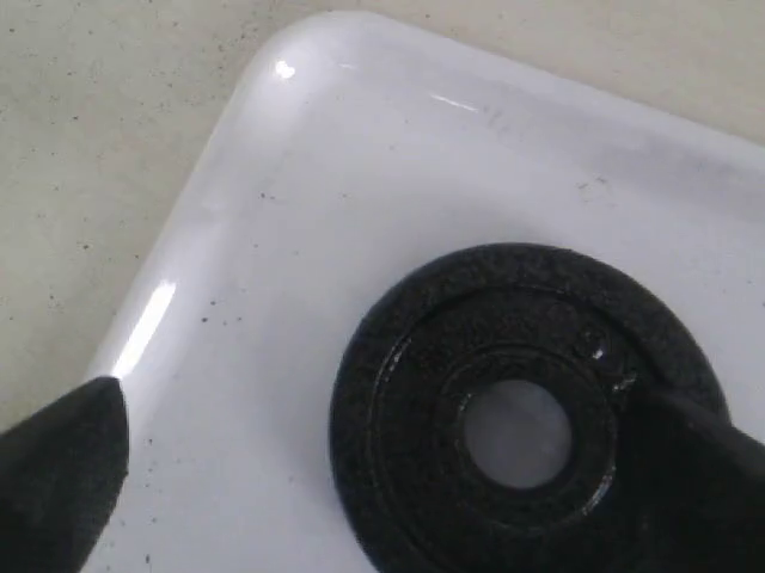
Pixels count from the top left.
1. What's the depth to the white tray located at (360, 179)? Use centimeters.
about 17.2cm
2. How far must the end effector travel sideways and vertically to aim directly at the white tray? Use centimeters.
0.4cm to the left; 3.4cm up
3. tcp to the black plate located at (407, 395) along the approach axis, how far
Use centimeters.
about 2.0cm
